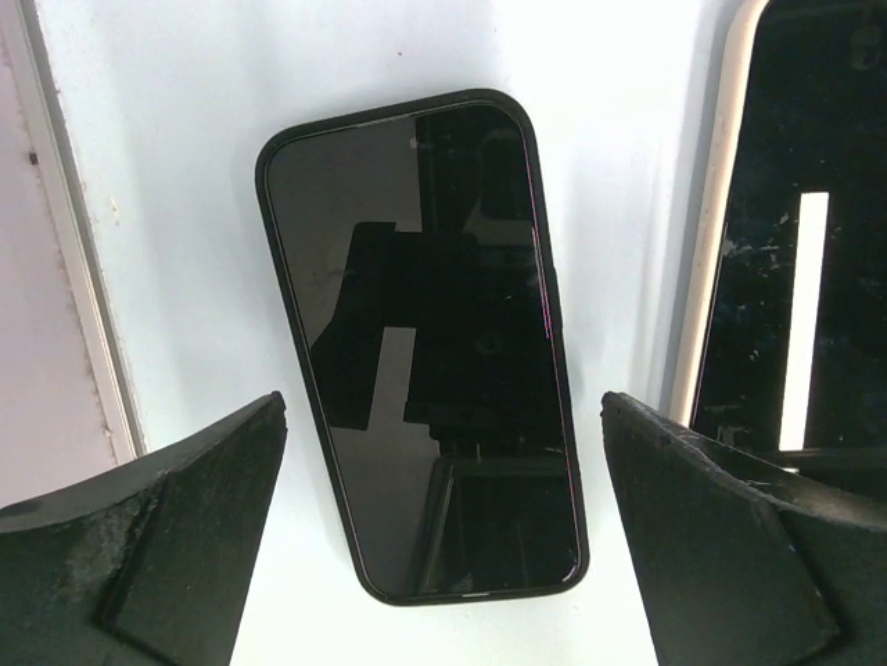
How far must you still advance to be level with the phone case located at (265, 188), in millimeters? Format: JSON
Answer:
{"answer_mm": 41}
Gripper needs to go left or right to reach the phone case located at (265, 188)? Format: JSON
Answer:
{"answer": "left"}
